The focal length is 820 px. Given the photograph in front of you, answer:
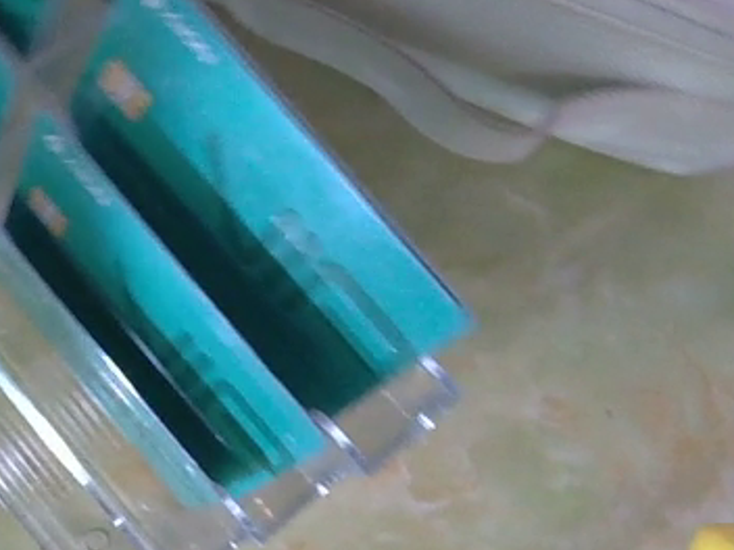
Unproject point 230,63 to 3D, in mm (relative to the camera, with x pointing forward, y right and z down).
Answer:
(141, -24, -37)

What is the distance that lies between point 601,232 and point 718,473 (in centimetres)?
8.2

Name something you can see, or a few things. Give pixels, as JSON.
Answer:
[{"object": "clear plastic tray", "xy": [23, 421]}]

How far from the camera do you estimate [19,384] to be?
0.231 meters

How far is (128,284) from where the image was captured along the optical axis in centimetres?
16.6

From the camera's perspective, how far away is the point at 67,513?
0.229m

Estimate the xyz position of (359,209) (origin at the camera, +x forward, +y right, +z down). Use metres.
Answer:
(0.141, -0.002, -0.011)

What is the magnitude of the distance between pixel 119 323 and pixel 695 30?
14.4 cm

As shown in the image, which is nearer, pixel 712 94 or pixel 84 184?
pixel 84 184

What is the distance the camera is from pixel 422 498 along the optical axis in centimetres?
24.6

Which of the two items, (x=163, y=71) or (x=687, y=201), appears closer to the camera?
(x=163, y=71)

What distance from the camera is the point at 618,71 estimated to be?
20.8cm

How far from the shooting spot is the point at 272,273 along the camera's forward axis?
0.518 ft

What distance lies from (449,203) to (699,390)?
3.81 inches

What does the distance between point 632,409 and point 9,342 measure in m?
0.190

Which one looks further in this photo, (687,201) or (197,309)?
(687,201)

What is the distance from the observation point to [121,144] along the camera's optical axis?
6.42 inches

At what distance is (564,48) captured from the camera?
20.3cm
